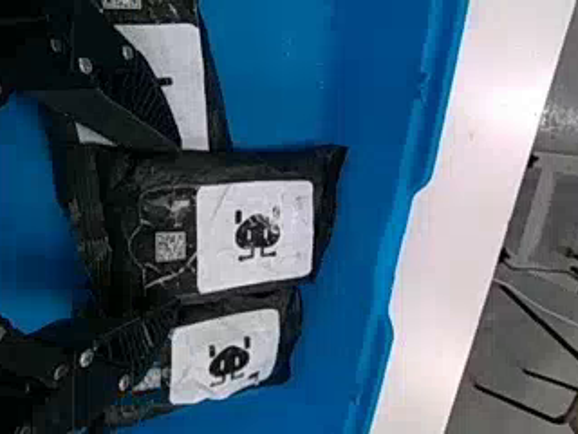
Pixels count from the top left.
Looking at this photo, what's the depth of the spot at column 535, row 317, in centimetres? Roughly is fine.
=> 151 cm
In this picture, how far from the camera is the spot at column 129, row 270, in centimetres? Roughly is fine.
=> 18 cm
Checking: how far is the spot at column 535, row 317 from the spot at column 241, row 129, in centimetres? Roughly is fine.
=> 171 cm
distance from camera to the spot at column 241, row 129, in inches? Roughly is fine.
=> 9 in
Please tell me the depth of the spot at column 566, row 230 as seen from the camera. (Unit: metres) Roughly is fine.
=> 1.73 m
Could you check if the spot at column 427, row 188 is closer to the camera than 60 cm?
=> yes
